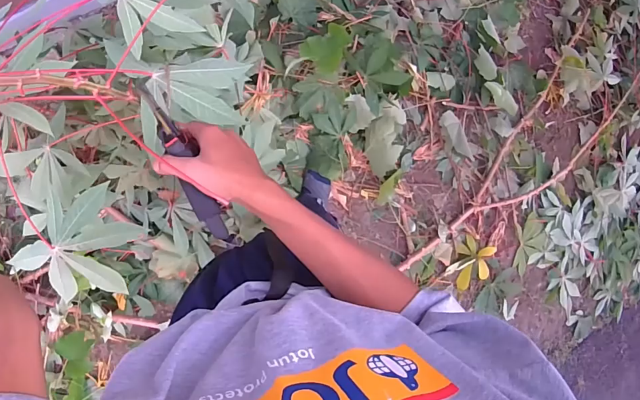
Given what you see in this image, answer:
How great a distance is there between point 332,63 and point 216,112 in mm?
907

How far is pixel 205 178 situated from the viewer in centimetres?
39.7

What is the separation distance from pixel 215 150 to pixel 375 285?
8.33 inches

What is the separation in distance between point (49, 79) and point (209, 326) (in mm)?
284

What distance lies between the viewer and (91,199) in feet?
1.856

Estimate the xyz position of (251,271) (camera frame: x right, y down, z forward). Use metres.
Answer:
(-0.084, 0.090, 0.513)

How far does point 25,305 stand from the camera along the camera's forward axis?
0.194 m

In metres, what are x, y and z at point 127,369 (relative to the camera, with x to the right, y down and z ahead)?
(-0.154, 0.147, 0.301)

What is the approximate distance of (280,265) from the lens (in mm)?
437

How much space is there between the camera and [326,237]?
16.02 inches

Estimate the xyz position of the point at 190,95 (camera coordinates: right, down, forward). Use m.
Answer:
(-0.166, -0.139, 0.513)

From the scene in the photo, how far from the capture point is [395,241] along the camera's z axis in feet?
4.932

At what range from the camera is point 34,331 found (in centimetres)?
19.5

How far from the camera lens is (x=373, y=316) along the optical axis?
348 mm

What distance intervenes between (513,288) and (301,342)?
1569 millimetres

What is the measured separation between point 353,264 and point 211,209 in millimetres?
153

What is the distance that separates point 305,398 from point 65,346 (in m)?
1.317

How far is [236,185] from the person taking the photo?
15.85 inches
